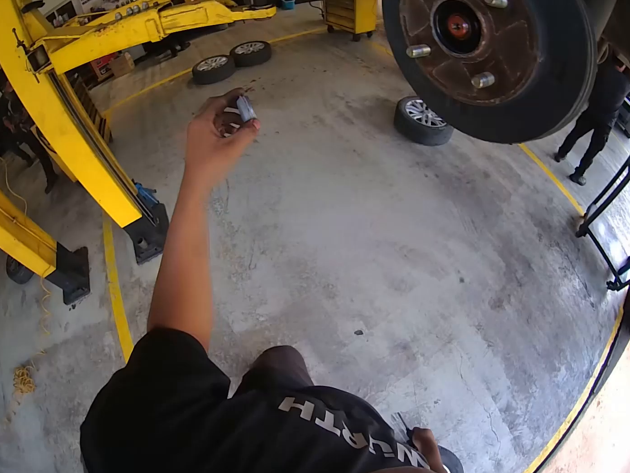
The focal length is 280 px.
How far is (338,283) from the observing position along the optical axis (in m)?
1.617

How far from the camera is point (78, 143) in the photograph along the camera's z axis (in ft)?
2.792

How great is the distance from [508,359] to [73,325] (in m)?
2.897

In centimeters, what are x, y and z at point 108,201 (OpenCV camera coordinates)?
(-111.8, -17.7, 119.7)

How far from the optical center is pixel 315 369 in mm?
1388

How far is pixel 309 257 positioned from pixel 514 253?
4.934 feet

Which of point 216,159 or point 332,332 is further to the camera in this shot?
point 332,332

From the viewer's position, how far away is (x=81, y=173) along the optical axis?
38.16 inches

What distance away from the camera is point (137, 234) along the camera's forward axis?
1545mm

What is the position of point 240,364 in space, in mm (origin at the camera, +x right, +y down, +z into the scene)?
(-388, 696, 1345)

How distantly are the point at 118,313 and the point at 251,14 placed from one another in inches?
71.80

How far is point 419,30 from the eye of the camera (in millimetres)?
199

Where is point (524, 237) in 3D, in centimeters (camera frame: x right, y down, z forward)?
(162.9, 3.2, 169.6)

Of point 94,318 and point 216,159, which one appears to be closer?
point 216,159

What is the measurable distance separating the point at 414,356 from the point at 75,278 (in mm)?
2353

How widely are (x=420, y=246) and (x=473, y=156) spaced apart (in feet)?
3.493

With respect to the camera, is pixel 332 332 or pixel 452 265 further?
pixel 452 265

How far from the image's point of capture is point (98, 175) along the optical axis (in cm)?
104.3

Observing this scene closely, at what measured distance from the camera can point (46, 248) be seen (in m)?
1.180

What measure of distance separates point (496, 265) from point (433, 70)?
6.072 ft

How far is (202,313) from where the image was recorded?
374 mm
